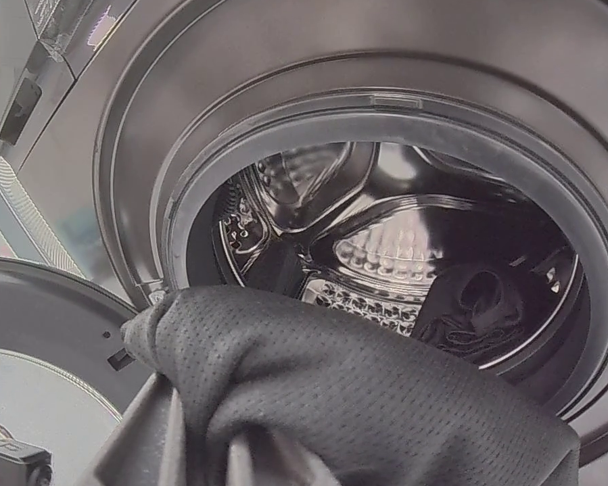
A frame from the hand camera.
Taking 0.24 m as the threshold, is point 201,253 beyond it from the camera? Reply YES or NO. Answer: YES
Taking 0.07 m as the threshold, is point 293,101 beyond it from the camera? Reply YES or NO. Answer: YES
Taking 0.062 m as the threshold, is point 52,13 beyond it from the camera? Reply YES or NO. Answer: YES
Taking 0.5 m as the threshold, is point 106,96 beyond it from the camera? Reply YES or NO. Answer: NO
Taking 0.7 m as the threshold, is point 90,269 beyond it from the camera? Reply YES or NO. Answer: NO
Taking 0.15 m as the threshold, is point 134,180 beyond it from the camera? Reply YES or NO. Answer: YES
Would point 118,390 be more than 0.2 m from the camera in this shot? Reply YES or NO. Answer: YES
